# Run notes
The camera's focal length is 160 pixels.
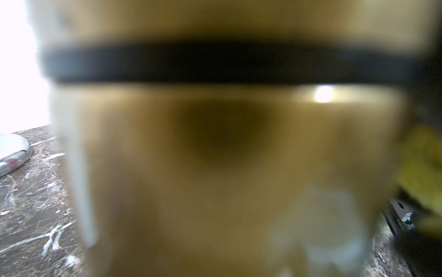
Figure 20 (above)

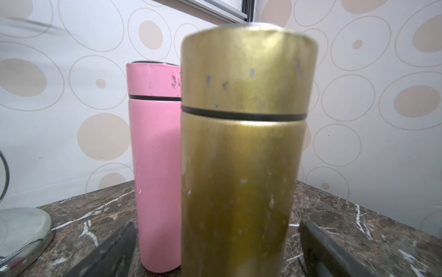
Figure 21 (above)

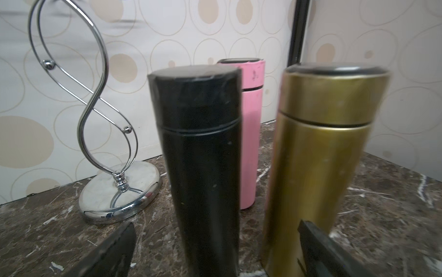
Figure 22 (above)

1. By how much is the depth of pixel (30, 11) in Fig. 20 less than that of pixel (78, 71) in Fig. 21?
0.179 m.
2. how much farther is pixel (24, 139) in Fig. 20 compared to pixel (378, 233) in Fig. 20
0.058 m.
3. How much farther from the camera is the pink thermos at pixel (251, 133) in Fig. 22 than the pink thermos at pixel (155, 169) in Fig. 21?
0.062 m.
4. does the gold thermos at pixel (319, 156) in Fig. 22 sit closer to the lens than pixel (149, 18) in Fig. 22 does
Yep.
